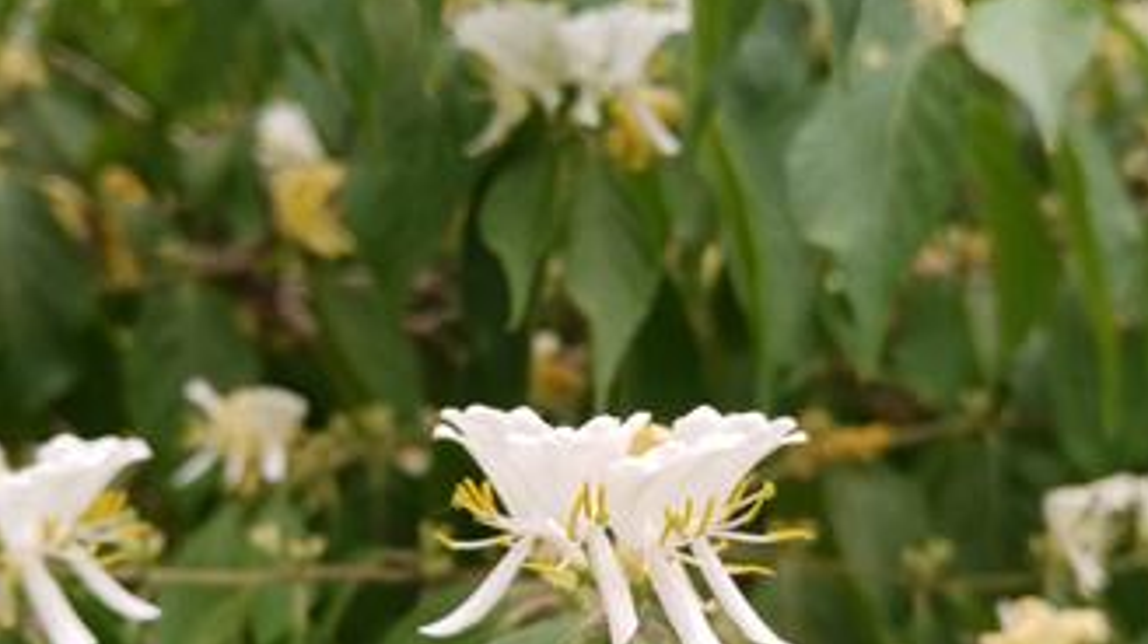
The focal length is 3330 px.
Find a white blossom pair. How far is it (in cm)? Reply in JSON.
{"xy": [621, 516], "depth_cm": 32.8}
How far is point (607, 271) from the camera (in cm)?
45.8
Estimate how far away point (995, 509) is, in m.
0.577
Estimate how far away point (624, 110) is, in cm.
46.7
